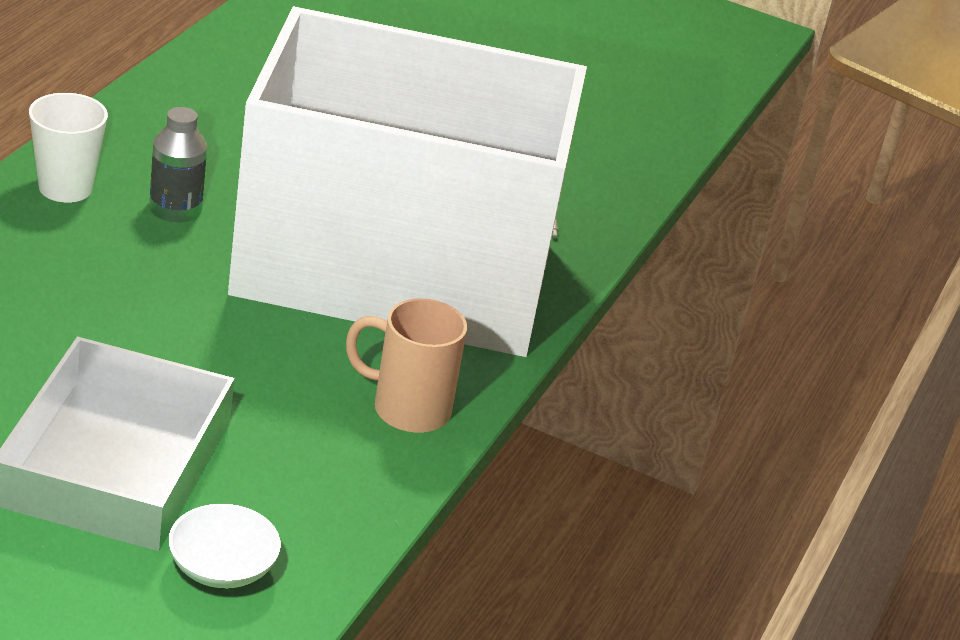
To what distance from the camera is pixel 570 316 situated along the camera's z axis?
6.770 feet

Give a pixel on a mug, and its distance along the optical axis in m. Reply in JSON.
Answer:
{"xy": [414, 363], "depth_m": 1.833}

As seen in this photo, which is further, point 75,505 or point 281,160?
point 281,160

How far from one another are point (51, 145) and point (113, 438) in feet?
1.251

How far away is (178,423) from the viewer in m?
1.835

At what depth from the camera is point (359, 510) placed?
5.847 feet

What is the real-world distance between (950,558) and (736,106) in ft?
3.200

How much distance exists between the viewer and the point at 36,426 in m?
1.773

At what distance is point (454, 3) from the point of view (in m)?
2.570

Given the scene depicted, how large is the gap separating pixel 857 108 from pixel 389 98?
2.309m

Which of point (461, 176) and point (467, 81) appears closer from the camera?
point (461, 176)

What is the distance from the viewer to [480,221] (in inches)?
75.38

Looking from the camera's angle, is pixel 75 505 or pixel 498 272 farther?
pixel 498 272

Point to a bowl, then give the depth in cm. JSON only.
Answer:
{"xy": [224, 545], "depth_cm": 171.6}

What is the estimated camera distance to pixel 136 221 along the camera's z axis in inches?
82.02

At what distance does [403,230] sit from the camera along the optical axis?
193.3 centimetres

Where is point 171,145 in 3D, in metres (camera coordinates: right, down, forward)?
(-0.310, -0.175, 2.046)

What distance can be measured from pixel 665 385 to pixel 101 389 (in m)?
1.346

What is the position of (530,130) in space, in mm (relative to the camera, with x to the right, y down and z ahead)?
(51, -192, 2070)
